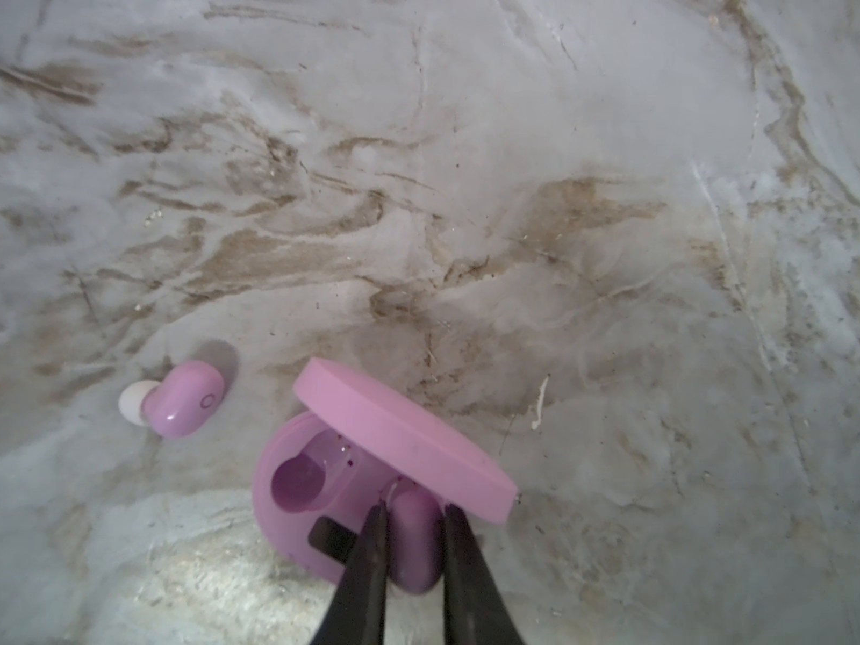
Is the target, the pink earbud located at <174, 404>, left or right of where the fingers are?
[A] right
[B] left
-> B
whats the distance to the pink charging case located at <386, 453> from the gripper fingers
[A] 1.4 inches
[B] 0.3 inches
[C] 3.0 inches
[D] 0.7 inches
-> A
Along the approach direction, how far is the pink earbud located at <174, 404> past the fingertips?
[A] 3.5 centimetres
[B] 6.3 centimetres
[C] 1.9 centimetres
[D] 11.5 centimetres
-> C
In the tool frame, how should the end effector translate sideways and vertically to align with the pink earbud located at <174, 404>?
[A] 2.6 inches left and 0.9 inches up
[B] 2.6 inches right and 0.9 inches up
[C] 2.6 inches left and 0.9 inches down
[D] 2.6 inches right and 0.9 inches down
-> A
